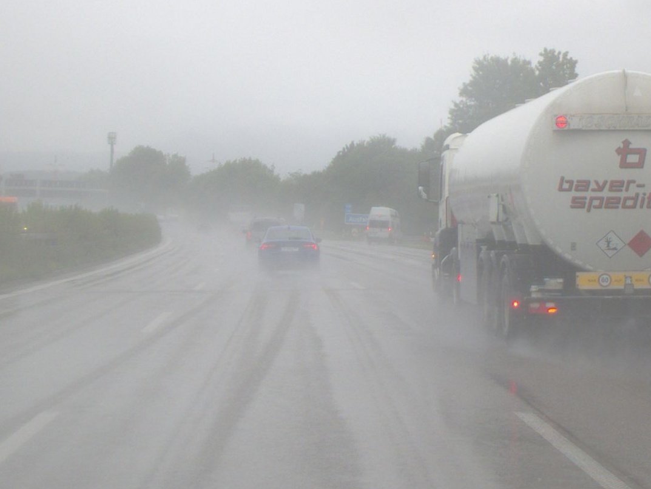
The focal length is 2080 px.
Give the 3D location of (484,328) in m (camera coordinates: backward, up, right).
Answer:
(-23.17, -0.93, 1.77)

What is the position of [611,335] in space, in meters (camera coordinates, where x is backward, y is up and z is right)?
(-23.18, -1.01, 3.19)

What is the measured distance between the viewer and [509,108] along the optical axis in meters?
23.3

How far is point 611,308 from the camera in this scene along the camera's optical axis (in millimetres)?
23199

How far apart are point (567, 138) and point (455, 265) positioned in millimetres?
1891

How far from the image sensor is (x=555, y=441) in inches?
909

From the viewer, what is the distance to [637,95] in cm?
2313

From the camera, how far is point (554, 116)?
912 inches

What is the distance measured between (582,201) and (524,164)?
77 cm

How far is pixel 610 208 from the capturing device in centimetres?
2314

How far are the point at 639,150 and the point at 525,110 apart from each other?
4.42 ft

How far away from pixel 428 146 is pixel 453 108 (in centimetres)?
51

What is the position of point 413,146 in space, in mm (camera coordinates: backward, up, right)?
(-23284, 1095, 987)

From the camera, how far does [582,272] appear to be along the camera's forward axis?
23238mm

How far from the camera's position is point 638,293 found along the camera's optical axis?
23196mm

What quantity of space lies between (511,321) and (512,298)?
0.26 m

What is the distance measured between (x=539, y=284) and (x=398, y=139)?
2251 millimetres

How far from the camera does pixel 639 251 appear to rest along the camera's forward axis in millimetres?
23186
